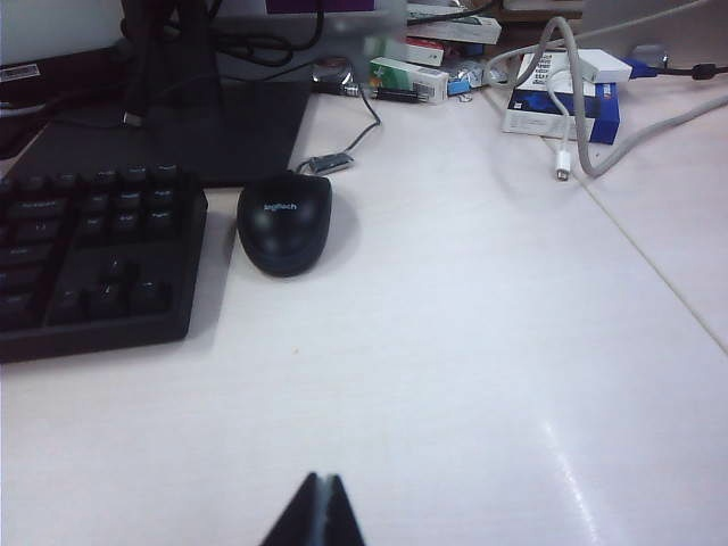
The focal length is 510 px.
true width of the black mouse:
5.9 centimeters
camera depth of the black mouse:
31.7 centimeters
